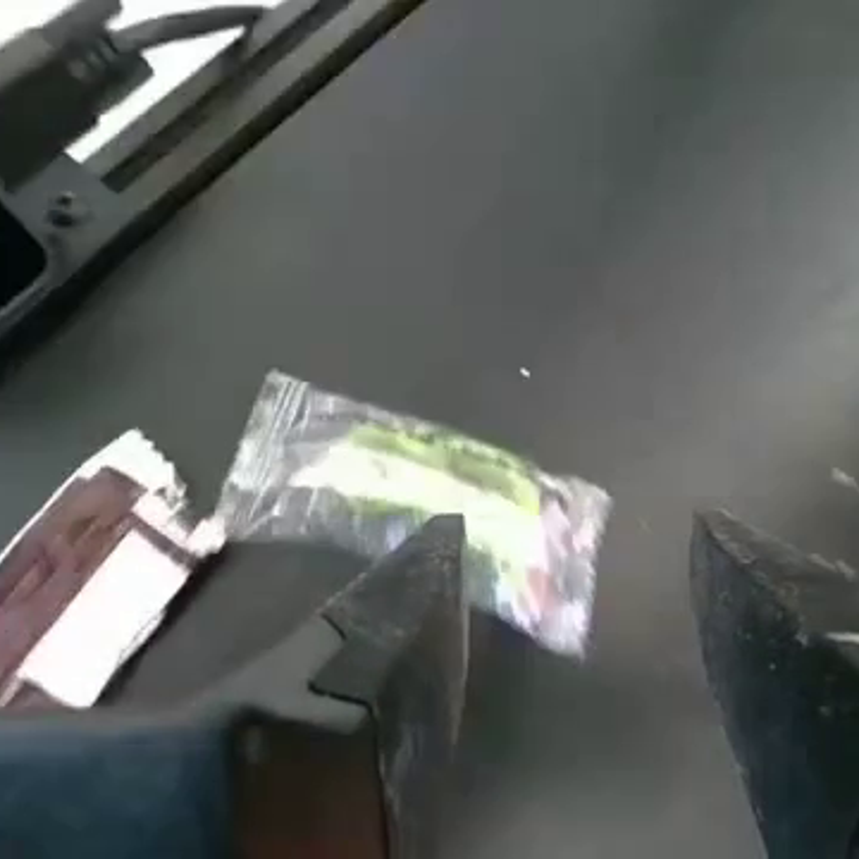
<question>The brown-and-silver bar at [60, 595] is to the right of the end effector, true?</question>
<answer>Nope.</answer>
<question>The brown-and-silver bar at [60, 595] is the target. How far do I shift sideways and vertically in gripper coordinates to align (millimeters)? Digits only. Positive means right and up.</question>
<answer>-91, -23</answer>
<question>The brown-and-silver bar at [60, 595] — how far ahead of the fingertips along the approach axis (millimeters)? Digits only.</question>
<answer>25</answer>
